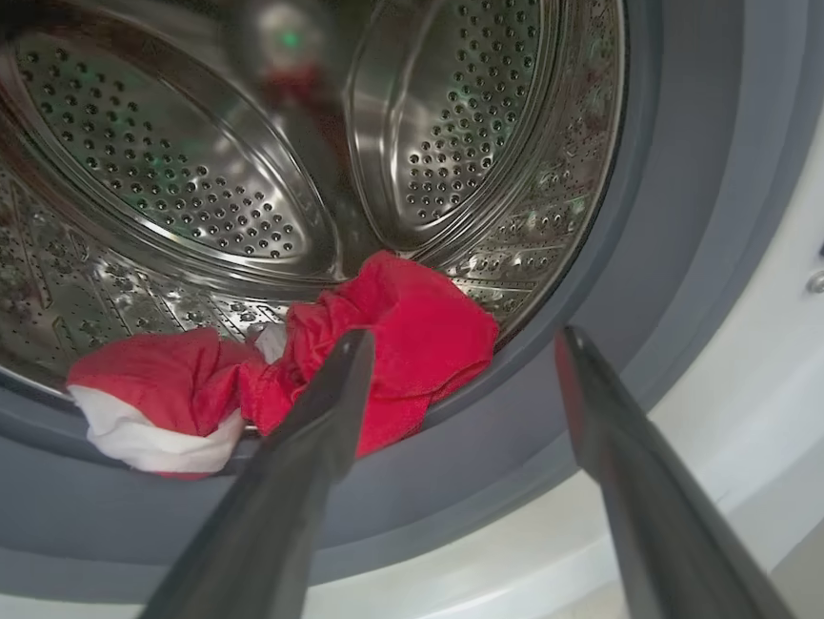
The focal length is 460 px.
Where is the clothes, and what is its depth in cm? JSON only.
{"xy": [405, 342], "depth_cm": 22.5}
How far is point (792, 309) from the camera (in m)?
0.163
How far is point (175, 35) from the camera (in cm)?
36.4
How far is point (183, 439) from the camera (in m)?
0.208
